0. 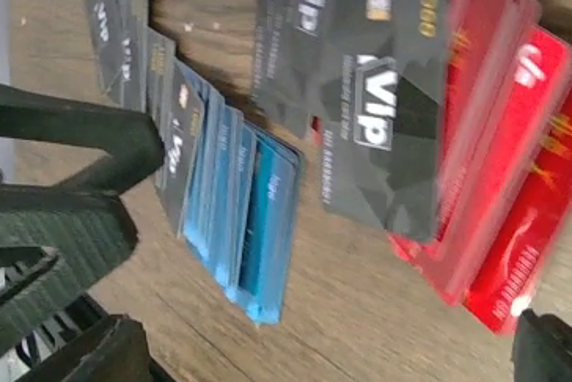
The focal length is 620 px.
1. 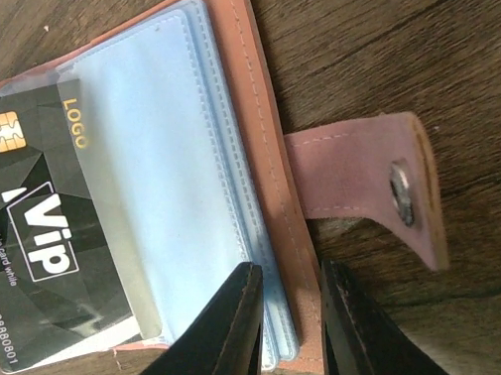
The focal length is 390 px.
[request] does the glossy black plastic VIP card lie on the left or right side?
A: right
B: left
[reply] B
